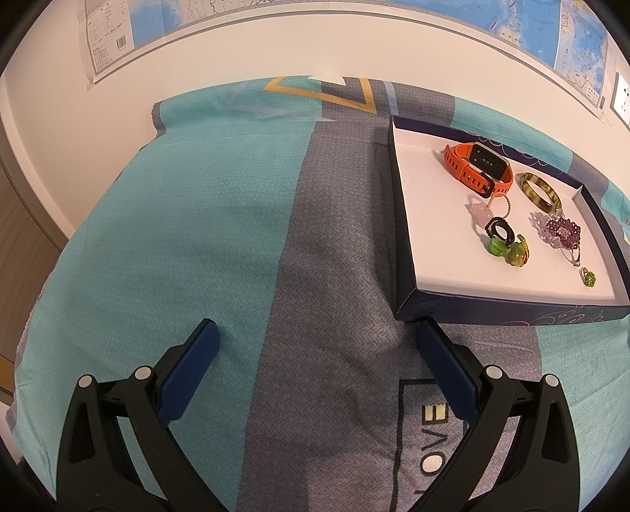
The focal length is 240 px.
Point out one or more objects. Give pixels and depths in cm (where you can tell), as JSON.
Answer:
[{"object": "black ring", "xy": [499, 230]}, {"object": "small green-stone ring", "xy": [588, 276]}, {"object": "pink charm", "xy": [478, 210], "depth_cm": 15.5}, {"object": "wooden cabinet", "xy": [19, 228]}, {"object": "orange smart band", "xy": [478, 167]}, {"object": "purple bead bracelet", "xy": [558, 230]}]

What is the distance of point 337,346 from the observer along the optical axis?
0.106m

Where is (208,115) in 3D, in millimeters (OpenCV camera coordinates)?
(-153, -194, 275)

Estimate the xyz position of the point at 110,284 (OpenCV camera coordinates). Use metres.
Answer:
(-0.145, 0.022, 0.124)

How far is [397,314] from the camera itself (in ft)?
0.359

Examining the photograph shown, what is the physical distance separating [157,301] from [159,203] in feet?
0.316

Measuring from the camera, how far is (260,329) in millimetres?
112

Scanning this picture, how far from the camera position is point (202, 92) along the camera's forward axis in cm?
25.6

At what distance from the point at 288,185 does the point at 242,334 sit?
0.111m

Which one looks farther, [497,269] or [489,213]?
[489,213]

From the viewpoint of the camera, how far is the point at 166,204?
0.170m

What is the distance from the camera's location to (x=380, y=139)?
0.215m

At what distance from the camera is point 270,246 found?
0.464ft

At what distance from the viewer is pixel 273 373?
0.099 m

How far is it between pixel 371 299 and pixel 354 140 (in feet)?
0.523

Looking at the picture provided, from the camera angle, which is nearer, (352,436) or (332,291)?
(352,436)

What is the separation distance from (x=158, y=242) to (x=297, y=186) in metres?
0.109

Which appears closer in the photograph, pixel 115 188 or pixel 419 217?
pixel 419 217
